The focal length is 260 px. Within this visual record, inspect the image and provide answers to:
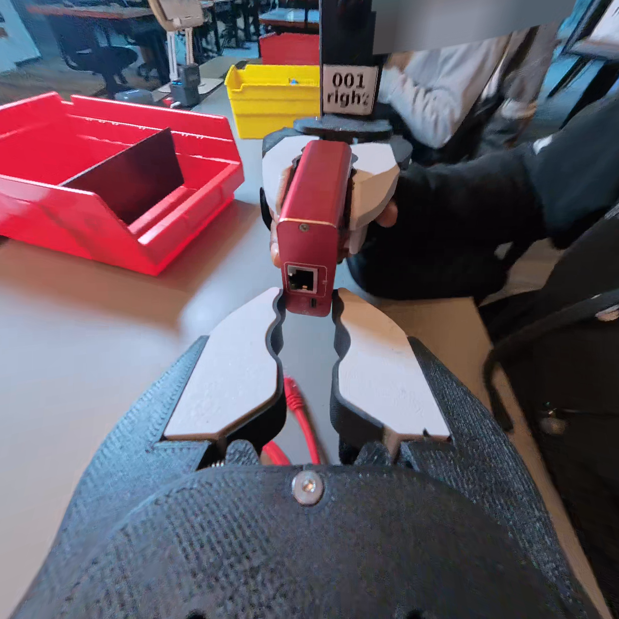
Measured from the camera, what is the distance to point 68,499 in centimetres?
16.9

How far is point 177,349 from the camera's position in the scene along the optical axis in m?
0.238

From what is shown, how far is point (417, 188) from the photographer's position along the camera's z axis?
273 mm

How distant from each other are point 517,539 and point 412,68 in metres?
1.021

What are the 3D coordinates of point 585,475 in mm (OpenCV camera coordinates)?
(170, 102, 160)

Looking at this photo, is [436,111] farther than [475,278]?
Yes

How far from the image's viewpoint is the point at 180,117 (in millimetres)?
344

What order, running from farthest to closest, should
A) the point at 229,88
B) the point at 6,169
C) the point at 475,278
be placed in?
the point at 229,88, the point at 6,169, the point at 475,278

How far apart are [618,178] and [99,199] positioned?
1.434ft

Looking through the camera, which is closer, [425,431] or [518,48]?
[425,431]

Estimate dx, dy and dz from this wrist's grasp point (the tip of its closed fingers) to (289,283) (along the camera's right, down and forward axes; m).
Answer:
(-0.009, -0.003, -0.028)

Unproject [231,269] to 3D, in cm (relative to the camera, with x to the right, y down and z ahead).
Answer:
(-9.2, -4.7, 30.6)

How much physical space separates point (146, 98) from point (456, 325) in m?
0.850

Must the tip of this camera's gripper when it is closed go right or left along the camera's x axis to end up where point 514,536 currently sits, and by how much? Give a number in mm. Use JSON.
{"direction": "right", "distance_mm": 37}

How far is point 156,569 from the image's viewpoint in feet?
0.132

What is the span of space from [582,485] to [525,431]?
4.2 cm

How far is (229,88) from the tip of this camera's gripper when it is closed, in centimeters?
61.2

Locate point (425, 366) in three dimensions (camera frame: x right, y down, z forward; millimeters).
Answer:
(37, 18, 82)

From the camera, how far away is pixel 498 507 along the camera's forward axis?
0.051 meters

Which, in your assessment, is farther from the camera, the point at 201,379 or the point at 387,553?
the point at 201,379

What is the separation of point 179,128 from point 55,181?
22.0cm

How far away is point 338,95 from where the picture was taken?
0.653 ft

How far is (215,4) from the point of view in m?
4.001

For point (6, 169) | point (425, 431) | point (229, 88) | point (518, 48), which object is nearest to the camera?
point (425, 431)

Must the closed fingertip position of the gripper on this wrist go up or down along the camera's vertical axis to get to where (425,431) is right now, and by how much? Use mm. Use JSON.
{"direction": "down", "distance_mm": 39}

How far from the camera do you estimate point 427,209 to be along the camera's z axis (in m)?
0.285

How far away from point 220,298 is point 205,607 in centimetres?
26.0
